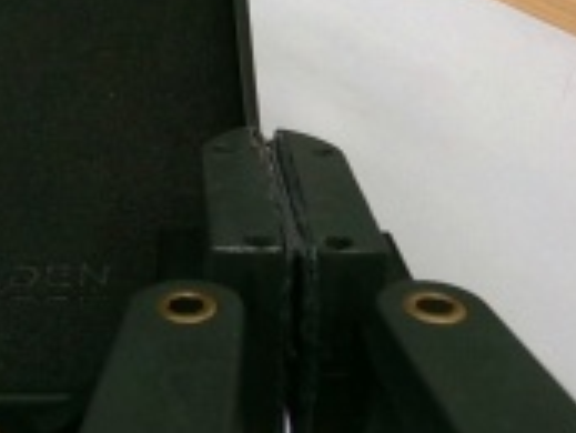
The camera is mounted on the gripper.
Which object lies further away from the lens, point 251,151 or point 344,28? Tell me briefly.
Point 344,28 sits farther back.
Which object lies further away from the lens, point 301,324 or point 541,161? Tell me briefly.
Point 541,161 sits farther back.
Which object lies further away from the lens, point 434,348 or point 317,31? Tell me briefly.
Point 317,31 sits farther back.
From where this photo was taken, how far away is point 397,8? Tell me briefly.
33.3 cm.
